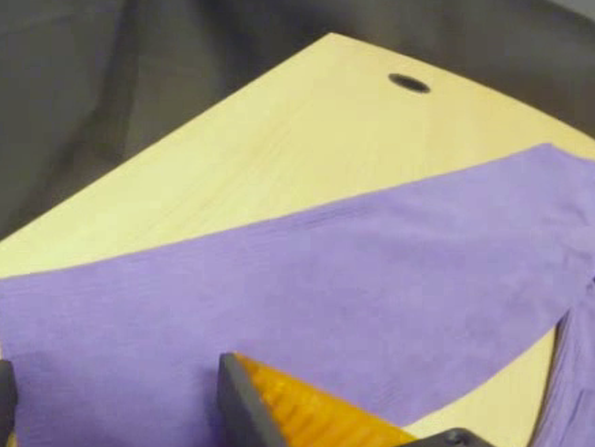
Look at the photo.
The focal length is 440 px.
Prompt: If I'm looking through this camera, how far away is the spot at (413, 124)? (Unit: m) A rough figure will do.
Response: About 0.42m.

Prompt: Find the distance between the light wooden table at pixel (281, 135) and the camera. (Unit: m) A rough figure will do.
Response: Its depth is about 0.34m.

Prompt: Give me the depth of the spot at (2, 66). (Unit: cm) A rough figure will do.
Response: I'd say 59cm.

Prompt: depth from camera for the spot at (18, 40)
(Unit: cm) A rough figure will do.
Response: The spot at (18, 40) sits about 60cm away.

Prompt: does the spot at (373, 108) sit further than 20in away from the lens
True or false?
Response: false

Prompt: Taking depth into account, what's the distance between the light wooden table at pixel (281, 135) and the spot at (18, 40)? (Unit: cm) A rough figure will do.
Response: Approximately 61cm.

